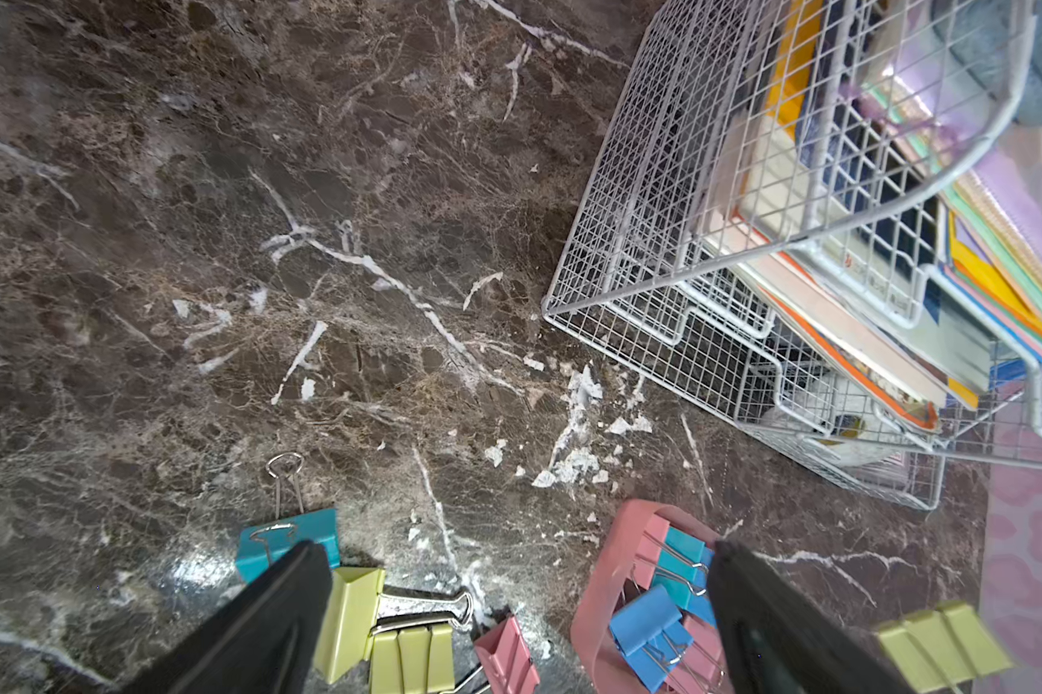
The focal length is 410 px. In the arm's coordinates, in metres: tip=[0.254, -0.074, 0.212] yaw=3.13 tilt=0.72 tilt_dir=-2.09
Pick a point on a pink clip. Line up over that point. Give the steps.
Pink clip: at (501, 647)
Spot straight below the gripper: (404, 454)
Error right in the image ≈ 0.066 m
Error up in the image ≈ -0.121 m
Image right, in the arm's axes = (cos(yaw), sin(yaw)) = (cos(3.13), sin(3.13)) = (-1.000, 0.012)
Image up, in the arm's axes = (-sin(yaw), cos(yaw)) = (-0.012, -1.000)
Move = error right × image right + error up × image up = 0.066 × (-1.000, 0.012) + (-0.121) × (-0.012, -1.000) = (-0.065, 0.122) m
Goal = tip + move = (0.254, -0.074) + (-0.065, 0.122) = (0.189, 0.048) m
Length of the move = √((-0.065)² + 0.122²) = 0.138 m
Lined up before the move (within 0.02 m)? 0.138 ≥ 0.02, so no
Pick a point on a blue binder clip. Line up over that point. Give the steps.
Blue binder clip: at (263, 544)
Spot straight below the gripper: (404, 454)
Error right in the image ≈ -0.076 m
Error up in the image ≈ -0.038 m
Image right, in the arm's axes = (cos(yaw), sin(yaw)) = (cos(3.13), sin(3.13)) = (-1.000, 0.012)
Image up, in the arm's axes = (-sin(yaw), cos(yaw)) = (-0.012, -1.000)
Move = error right × image right + error up × image up = -0.076 × (-1.000, 0.012) + (-0.038) × (-0.012, -1.000) = (0.076, 0.037) m
Goal = tip + move = (0.254, -0.074) + (0.076, 0.037) = (0.330, -0.037) m
Length of the move = √(0.076² + 0.037²) = 0.085 m
Lined up before the move (within 0.02 m)? 0.085 ≥ 0.02, so no
